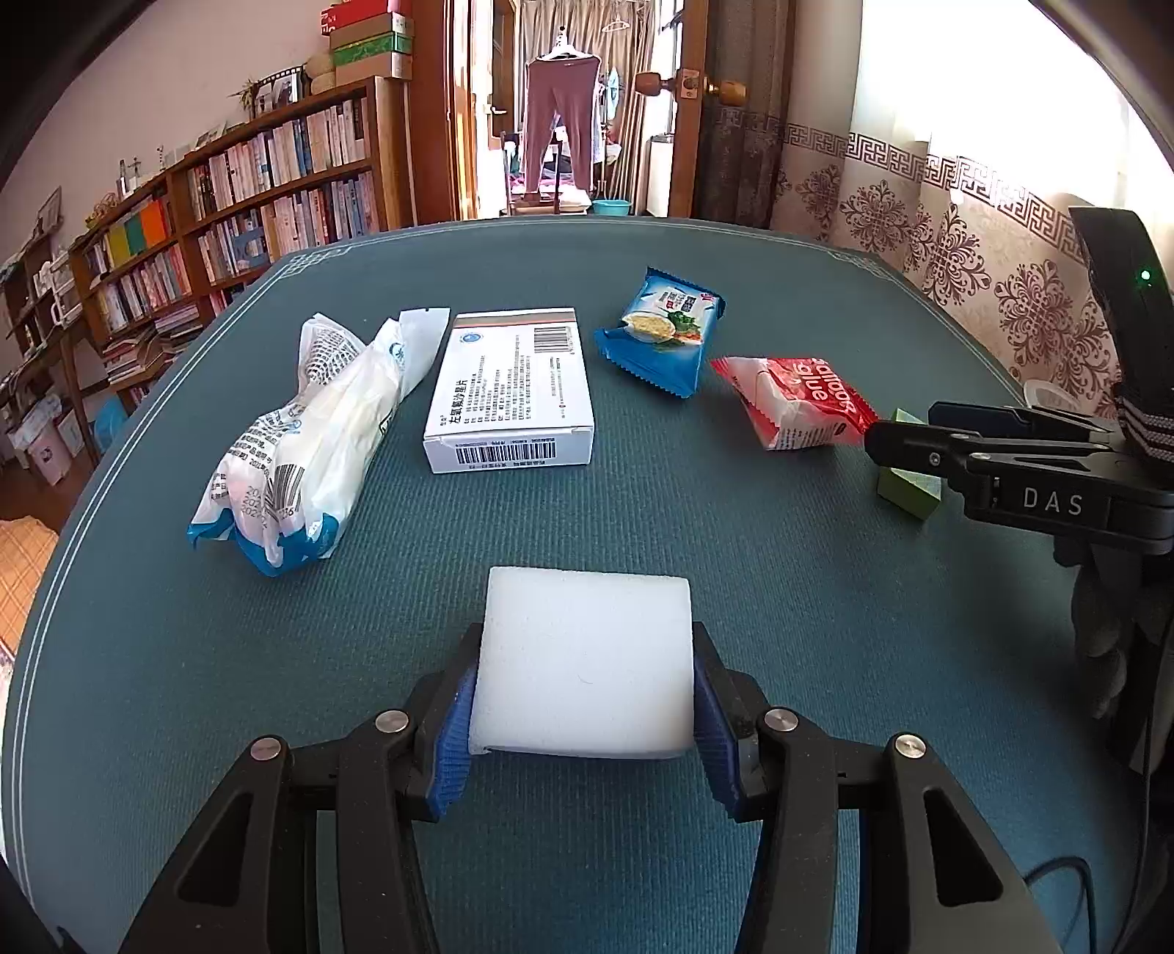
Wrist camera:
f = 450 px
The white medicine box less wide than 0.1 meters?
yes
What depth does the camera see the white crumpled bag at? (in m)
The white crumpled bag sits about 0.123 meters away.
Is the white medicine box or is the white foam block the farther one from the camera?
The white medicine box sits farther back.
